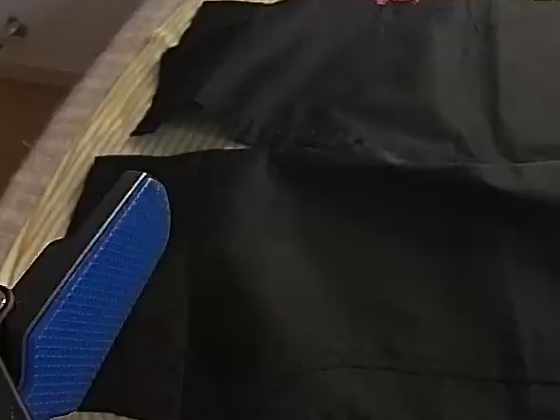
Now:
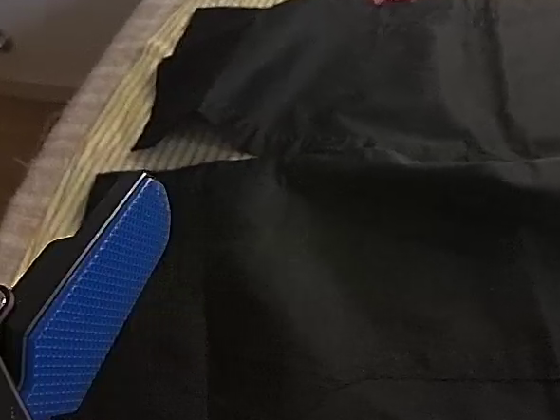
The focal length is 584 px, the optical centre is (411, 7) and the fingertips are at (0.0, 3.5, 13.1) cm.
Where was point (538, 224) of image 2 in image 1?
[520, 228]
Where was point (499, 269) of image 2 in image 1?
[477, 269]
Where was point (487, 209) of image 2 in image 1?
[469, 210]
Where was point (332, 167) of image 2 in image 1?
[323, 161]
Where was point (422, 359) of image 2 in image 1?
[392, 351]
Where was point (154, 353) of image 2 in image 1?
[138, 331]
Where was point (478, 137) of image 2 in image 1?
[467, 139]
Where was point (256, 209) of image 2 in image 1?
[246, 197]
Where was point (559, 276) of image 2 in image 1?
[535, 281]
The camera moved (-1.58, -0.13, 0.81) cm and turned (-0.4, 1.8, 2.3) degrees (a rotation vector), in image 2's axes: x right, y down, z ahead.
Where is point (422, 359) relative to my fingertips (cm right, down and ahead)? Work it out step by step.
In image 1: (392, 351)
Lens distortion: noticeable, but triangulation still works here
With the camera's turn undone = (392, 351) rotated by (0.4, -1.8, -2.3) degrees = (387, 347)
Disparity in x = 387 - 422 = -35 px
Pixels from centre = 387 - 411 = -24 px
Depth = (focal length × move right - pixels from centre × move ahead) / disparity = (584 × (-1.58) - (-24) × 0.81) / (-35) = (-922.72 - (-19.44)) / (-35) = -903.28 / (-35) = 25.8 cm
Right of the camera ≈ 0.5 cm
Down from the camera ≈ 17.8 cm
From the fingertips = (right, down, depth) - fingertips = (0.5, 17.8, 25.8) - (0.0, 3.5, 13.1) = (0.5, 14.3, 12.7) cm
Would the fingertips close on that exact spot? no
